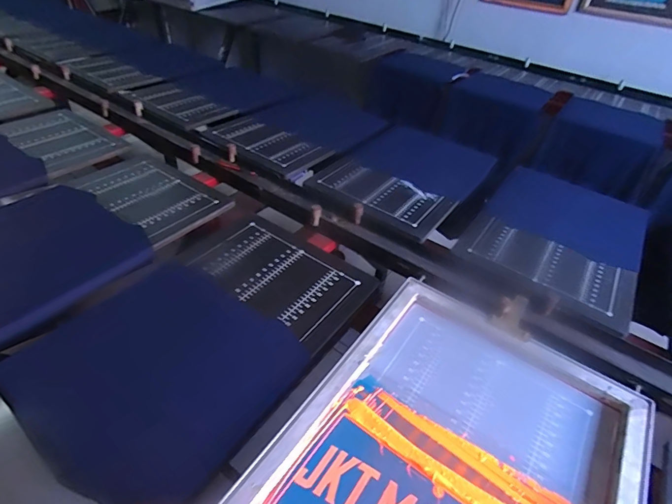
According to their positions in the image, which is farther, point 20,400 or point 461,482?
point 20,400

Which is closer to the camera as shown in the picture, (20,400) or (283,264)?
(20,400)

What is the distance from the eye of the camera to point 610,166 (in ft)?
5.247

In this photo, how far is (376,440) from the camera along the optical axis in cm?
59.7

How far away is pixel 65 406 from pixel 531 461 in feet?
2.512

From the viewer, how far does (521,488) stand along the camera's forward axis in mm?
563

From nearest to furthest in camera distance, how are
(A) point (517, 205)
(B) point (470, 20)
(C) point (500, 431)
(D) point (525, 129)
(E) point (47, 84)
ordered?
(C) point (500, 431) → (A) point (517, 205) → (E) point (47, 84) → (D) point (525, 129) → (B) point (470, 20)

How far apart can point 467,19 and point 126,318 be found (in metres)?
2.300

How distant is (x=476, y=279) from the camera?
857mm

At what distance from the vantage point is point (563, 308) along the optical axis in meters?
0.821

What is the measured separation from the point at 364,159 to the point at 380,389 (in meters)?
0.801

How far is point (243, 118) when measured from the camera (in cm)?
141.9

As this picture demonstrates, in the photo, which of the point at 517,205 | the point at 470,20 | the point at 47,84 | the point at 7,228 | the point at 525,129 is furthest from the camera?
the point at 470,20

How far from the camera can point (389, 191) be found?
113.1cm

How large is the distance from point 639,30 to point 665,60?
178 mm

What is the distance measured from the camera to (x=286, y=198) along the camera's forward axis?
41.60 inches

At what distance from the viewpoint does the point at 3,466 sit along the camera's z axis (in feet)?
4.092

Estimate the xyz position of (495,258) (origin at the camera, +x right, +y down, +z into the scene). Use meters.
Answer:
(0.386, 0.015, 0.944)

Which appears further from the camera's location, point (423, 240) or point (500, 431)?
point (423, 240)

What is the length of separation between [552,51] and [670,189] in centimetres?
96.4

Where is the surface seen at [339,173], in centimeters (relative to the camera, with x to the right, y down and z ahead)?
(1.1, -24.2, 119.1)

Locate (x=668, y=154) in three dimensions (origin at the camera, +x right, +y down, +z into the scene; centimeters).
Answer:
(125.3, -36.8, 146.8)

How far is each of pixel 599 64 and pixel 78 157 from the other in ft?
7.494
